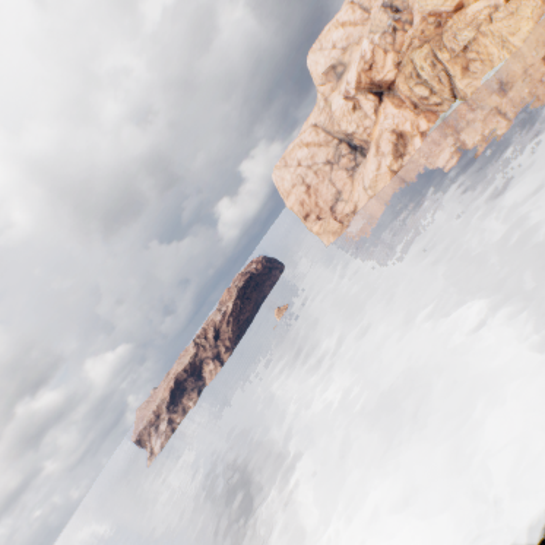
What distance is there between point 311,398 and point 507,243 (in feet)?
125

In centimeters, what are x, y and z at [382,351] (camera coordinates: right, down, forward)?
(1537, 1124, 6560)

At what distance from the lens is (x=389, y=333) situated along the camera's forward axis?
6737 centimetres

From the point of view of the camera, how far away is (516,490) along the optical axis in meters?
32.5

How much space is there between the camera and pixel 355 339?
77.1 metres

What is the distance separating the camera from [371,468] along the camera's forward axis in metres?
49.0

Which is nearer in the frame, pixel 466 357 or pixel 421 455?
pixel 421 455

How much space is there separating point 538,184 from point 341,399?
122 ft

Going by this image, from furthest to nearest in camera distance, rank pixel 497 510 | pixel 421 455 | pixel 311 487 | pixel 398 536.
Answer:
pixel 311 487 → pixel 421 455 → pixel 398 536 → pixel 497 510

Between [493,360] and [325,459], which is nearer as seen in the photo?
[493,360]

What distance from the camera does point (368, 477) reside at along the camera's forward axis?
159 feet

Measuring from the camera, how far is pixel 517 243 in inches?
2122

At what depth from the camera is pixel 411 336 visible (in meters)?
61.0

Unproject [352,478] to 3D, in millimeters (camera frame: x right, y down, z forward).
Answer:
(9004, 23081, 50861)

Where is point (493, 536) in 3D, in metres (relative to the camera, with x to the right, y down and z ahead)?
(15.22, 18.28, 31.49)

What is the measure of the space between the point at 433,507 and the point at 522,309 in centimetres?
2047

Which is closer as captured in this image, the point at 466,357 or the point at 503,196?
the point at 466,357

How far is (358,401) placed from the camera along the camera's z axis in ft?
203

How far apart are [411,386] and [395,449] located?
8177 millimetres

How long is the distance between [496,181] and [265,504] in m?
57.3

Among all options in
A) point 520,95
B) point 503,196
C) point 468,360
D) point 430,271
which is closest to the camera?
point 468,360

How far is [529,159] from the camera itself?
65.1 m

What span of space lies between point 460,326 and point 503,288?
587 cm
